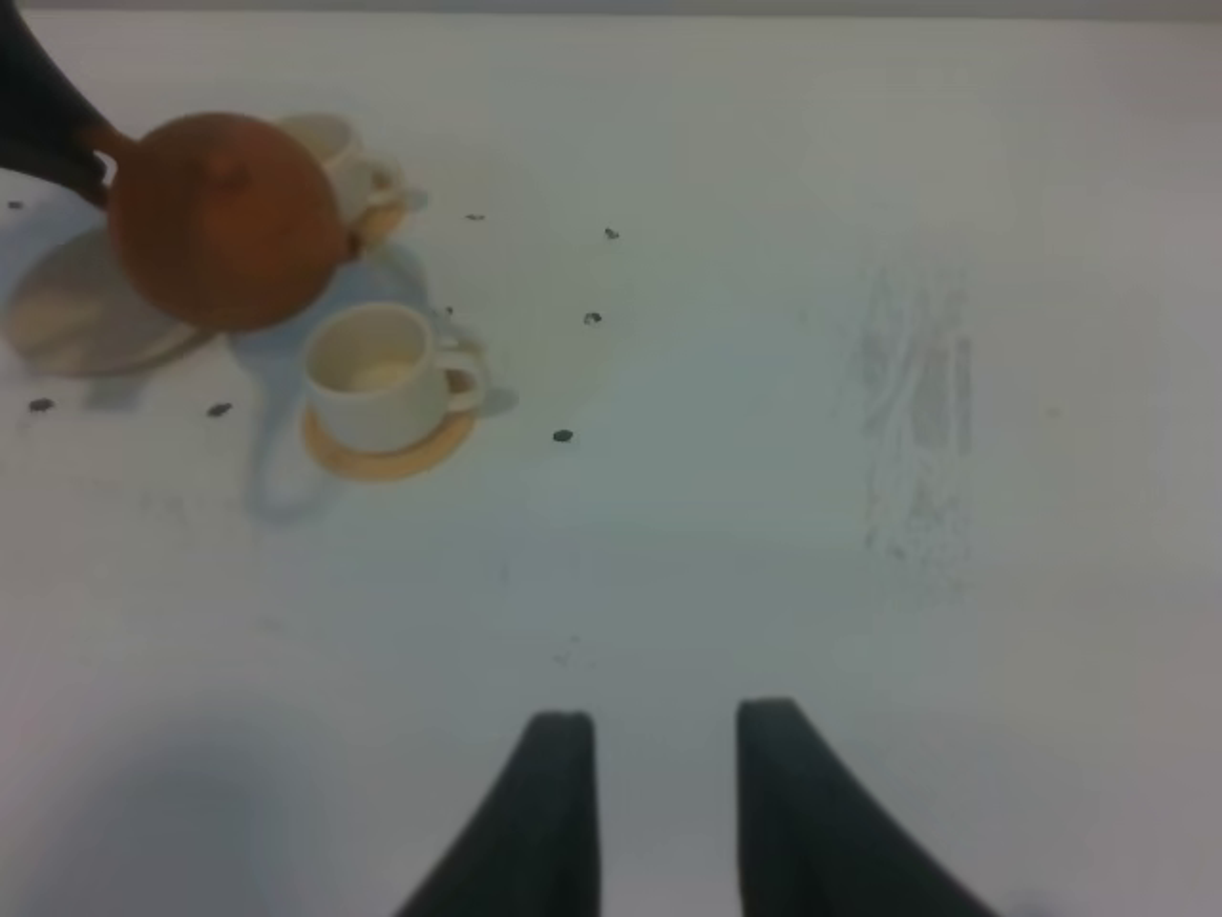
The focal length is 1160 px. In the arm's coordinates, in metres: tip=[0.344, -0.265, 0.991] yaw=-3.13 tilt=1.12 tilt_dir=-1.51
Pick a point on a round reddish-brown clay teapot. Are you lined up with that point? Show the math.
Round reddish-brown clay teapot: pixel (222, 214)
Where the gripper would land if lowered vertically: below the image
Offset right in the image ≈ -0.148 m
Offset up in the image ≈ 0.288 m
Image right, in the arm's axes = (cos(yaw), sin(yaw)) = (cos(-3.13), sin(-3.13)) = (-1.000, -0.012)
Image up, in the arm's axes = (-sin(yaw), cos(yaw)) = (0.012, -1.000)
Move = offset right · image right + offset up · image up = -0.148 · (-1.000, -0.012) + 0.288 · (0.012, -1.000) = (0.151, -0.286) m
New position = tip + move = (0.344, -0.265) + (0.151, -0.286) = (0.495, -0.551) m
Length of the move = √(0.151² + (-0.286)²) = 0.323 m
Lined up (within 0.02 m)? 0.323 ≥ 0.02, so no
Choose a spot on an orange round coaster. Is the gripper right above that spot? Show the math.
Orange round coaster: pixel (358, 467)
Where the gripper would land if lowered vertically: below the image
Offset right in the image ≈ -0.121 m
Offset up in the image ≈ 0.255 m
Image right, in the arm's axes = (cos(yaw), sin(yaw)) = (cos(-3.13), sin(-3.13)) = (-1.000, -0.012)
Image up, in the arm's axes = (-sin(yaw), cos(yaw)) = (0.012, -1.000)
Move = offset right · image right + offset up · image up = -0.121 · (-1.000, -0.012) + 0.255 · (0.012, -1.000) = (0.124, -0.254) m
New position = tip + move = (0.344, -0.265) + (0.124, -0.254) = (0.468, -0.519) m
Length of the move = √(0.124² + (-0.254)²) = 0.283 m
Lined up (within 0.02 m)? 0.283 ≥ 0.02, so no
